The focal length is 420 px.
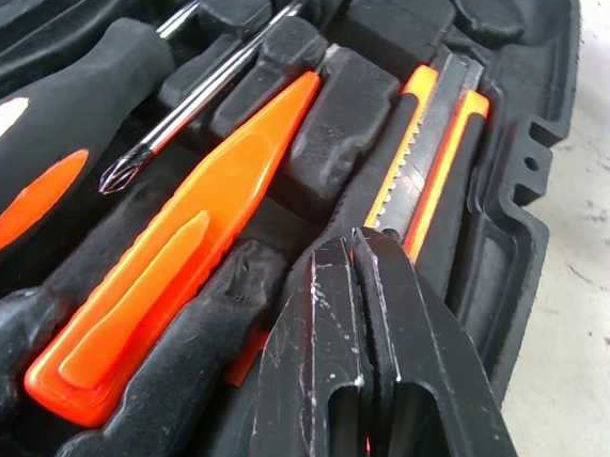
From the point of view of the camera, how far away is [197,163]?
113mm

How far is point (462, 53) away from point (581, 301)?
0.095 m

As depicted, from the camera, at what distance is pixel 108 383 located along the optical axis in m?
0.082

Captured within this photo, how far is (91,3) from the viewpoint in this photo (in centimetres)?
11.4

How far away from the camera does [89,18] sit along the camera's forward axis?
0.113 metres

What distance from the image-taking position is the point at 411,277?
71 mm

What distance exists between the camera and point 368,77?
12.7cm

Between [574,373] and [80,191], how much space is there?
144mm

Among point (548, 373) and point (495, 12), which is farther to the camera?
point (495, 12)

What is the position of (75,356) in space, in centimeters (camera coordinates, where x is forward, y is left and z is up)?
(8.1, 4.5, -2.5)

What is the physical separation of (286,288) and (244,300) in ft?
0.040

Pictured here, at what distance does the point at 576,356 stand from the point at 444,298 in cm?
5.0

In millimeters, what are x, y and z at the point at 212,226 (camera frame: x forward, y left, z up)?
(97, 21, 0)

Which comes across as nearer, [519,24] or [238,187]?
[238,187]

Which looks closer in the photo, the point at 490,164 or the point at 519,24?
the point at 490,164

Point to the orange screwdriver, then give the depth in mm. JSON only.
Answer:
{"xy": [176, 259], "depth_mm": 92}

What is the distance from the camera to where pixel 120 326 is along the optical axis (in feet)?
0.279

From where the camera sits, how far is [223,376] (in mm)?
89
